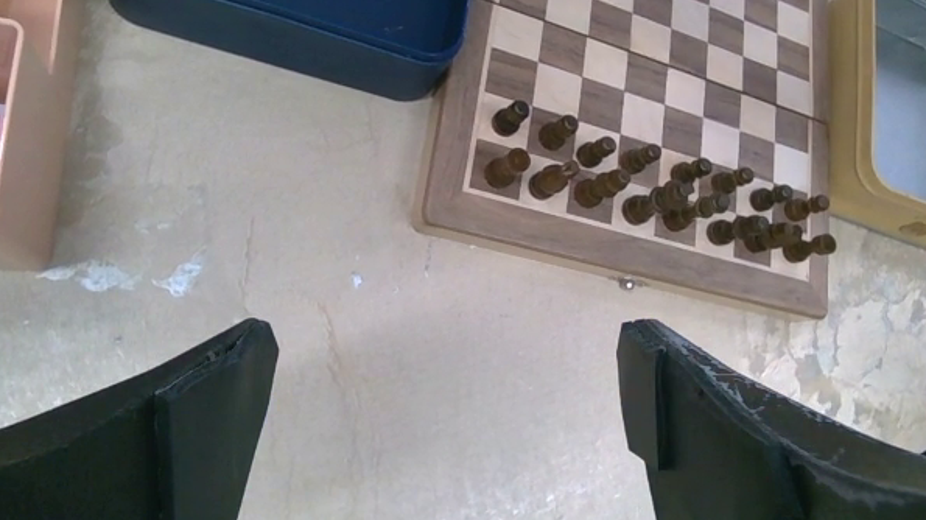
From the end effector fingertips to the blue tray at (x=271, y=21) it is 24.1 centimeters.
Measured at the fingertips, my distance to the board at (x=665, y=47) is 35.6 centimeters.
